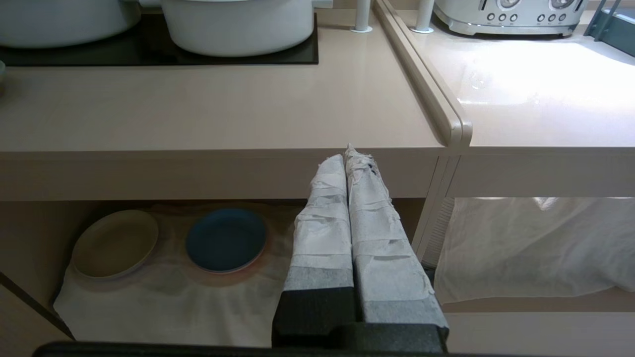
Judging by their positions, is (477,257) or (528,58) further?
(477,257)

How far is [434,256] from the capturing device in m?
0.71

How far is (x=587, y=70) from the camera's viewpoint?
565 millimetres

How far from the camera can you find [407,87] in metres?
0.51

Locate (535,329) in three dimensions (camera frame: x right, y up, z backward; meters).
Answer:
(0.529, -0.368, -0.773)

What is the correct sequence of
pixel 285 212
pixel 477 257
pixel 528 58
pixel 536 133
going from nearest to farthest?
pixel 536 133 → pixel 528 58 → pixel 477 257 → pixel 285 212

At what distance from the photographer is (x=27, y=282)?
0.64m

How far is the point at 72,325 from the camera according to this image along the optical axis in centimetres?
67.0

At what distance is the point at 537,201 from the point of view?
2.008 feet

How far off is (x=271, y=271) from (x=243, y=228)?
0.14 meters

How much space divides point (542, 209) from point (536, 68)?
0.890 ft

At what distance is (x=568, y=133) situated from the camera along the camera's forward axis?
410mm

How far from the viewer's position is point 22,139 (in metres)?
0.41

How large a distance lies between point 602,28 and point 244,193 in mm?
823

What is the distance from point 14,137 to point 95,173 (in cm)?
11.9

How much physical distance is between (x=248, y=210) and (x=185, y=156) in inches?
16.74

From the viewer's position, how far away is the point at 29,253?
2.097ft

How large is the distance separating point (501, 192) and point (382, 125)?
19.4 cm

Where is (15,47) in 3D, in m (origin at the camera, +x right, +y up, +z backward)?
(-0.609, 0.264, -0.632)

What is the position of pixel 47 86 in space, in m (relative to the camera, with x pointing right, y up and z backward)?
(-0.450, 0.154, -0.520)

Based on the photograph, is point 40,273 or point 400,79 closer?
point 400,79

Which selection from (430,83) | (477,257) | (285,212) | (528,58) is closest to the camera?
(430,83)
